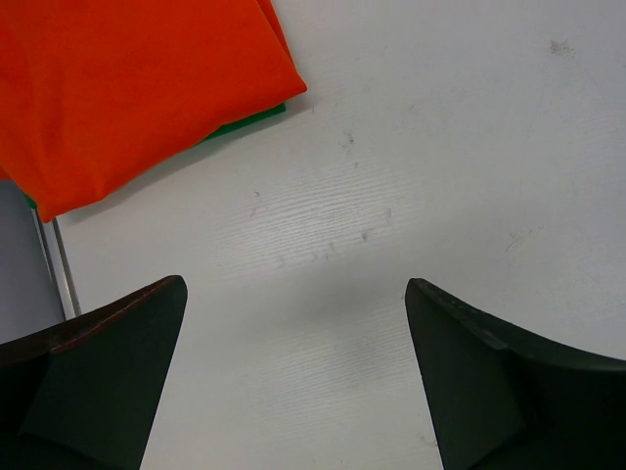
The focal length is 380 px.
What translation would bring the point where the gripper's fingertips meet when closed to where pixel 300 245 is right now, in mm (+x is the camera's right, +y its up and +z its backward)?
(-2, 13, -192)

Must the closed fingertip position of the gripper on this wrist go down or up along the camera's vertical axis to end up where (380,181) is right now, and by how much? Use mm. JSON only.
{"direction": "up", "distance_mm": 69}

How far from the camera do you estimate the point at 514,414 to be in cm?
7.3

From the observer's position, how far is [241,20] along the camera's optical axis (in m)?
0.286

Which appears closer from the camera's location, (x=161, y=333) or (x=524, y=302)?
(x=161, y=333)

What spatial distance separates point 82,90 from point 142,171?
7.5cm

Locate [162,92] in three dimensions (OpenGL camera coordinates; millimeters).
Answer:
(-113, 115, -294)

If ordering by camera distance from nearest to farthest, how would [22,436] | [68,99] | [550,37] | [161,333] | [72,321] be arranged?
[22,436] → [72,321] → [161,333] → [68,99] → [550,37]

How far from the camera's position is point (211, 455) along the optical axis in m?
0.348

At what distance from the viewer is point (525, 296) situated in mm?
324

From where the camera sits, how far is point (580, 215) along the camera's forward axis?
32.0 cm

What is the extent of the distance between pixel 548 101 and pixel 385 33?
0.496 feet

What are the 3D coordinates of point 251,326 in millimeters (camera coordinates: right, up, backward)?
(-51, -77, -345)

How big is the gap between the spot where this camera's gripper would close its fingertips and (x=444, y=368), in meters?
0.063

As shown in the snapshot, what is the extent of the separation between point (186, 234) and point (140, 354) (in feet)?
0.820

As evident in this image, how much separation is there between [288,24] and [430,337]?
32.2cm

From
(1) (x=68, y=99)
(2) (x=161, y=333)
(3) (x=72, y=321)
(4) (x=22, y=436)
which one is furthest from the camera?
(1) (x=68, y=99)

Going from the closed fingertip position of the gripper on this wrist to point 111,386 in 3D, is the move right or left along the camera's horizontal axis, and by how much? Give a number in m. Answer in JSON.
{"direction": "left", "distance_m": 0.045}

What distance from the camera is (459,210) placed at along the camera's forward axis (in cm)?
32.9

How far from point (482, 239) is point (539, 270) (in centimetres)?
5.4

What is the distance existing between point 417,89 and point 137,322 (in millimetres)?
307

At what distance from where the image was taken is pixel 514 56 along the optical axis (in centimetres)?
32.5

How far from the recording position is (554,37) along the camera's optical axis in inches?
12.70

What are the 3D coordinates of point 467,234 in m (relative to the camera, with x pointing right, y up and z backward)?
(0.136, 0.006, -0.328)

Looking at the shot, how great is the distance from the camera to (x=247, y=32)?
0.942ft

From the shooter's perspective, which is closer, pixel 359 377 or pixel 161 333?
pixel 161 333

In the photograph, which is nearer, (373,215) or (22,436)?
(22,436)
